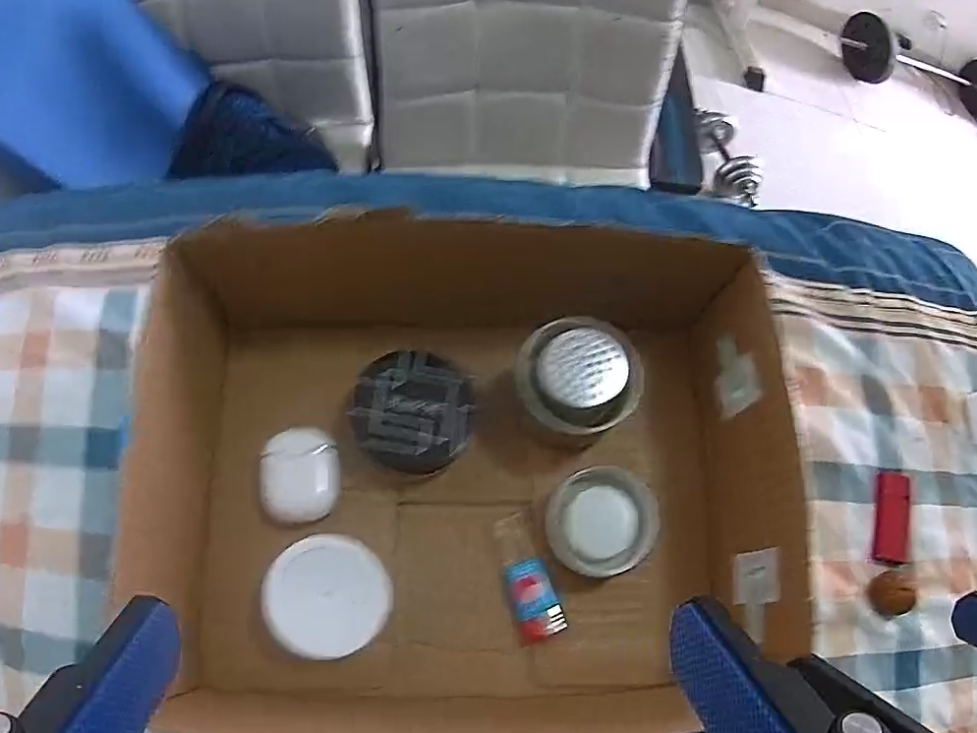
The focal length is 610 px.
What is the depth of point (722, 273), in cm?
32.0
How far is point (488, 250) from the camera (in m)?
0.316
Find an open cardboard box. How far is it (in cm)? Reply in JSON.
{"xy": [751, 462], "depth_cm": 30.8}
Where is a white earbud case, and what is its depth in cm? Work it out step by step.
Pixel: (300, 472)
Edges: (299, 428), (299, 524)
Size in the image = 524 - 428 = 96 px
Physical size ≈ 5.6 cm
Distance = focal length × physical size / size in the image = 610 × 5.6 / 96 = 35.6 cm
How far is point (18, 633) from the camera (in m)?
0.330
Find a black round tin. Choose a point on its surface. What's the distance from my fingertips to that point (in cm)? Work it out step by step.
Where the fingertips would meet: pixel (419, 580), depth ≈ 13.1 cm
Black round tin: pixel (414, 408), depth ≈ 34.7 cm
Forward = object depth - fingertip depth = 34.7 - 13.1 = 21.6 cm
Right of the fingertips ≈ -0.3 cm
Down from the fingertips ≈ -4.3 cm
Total distance = √(forward² + right² + down²) = √(21.6² + (-0.3)² + (-4.3)²) = 22.0 cm
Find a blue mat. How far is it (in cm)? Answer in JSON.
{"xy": [24, 48], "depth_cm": 46.2}
